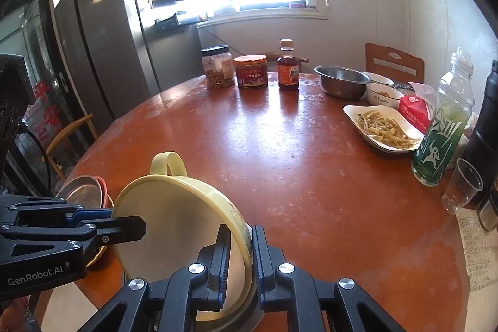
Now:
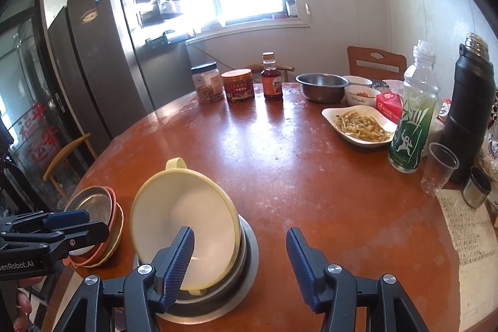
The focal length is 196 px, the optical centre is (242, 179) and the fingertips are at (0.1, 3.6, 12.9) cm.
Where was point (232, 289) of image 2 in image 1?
[245, 315]
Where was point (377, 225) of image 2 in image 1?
[398, 243]
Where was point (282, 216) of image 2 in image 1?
[297, 227]
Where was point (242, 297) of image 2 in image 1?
[255, 325]
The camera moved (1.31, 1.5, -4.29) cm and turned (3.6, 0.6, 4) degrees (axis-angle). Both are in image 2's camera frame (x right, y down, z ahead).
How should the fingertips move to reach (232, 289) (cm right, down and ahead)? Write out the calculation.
Same point in image 1: (245, 315)
Lens distortion: too large to triangulate
Estimated depth ~ 15.3 cm
Right of the camera ~ -0.8 cm
Down from the camera ~ 9.6 cm
Offset = (right, down, depth) - fingertips = (-0.8, 9.6, 15.3) - (0.1, 3.6, 12.9) = (-0.9, 6.0, 2.4) cm
Between the fingers? no
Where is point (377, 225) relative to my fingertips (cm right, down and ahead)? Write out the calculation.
Same point in image 1: (398, 243)
Lens distortion: too large to triangulate
Estimated depth ~ 21.5 cm
Right of the camera ~ 18.5 cm
Down from the camera ~ 6.2 cm
Offset = (right, down, depth) - fingertips = (18.5, 6.2, 21.5) - (0.1, 3.6, 12.9) = (18.4, 2.6, 8.6) cm
Between the fingers? no
